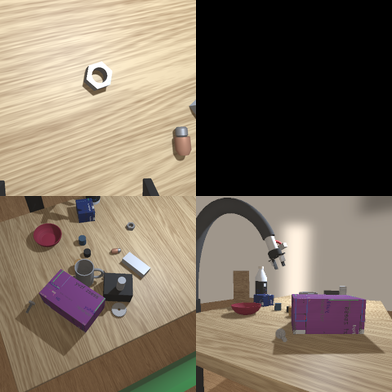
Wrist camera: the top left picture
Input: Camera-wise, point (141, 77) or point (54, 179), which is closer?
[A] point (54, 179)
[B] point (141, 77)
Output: A
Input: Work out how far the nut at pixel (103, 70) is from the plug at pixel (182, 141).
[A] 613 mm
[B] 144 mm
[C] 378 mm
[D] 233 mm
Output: B
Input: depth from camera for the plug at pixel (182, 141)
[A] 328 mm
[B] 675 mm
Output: A
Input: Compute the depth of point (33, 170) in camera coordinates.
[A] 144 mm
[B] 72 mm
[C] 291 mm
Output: C
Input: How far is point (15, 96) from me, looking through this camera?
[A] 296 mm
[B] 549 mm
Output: A
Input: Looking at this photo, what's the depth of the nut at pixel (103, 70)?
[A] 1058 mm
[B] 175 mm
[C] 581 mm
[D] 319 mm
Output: D
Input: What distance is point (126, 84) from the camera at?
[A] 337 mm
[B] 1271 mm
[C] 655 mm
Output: A
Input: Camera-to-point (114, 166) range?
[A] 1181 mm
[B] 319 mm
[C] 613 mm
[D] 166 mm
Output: B
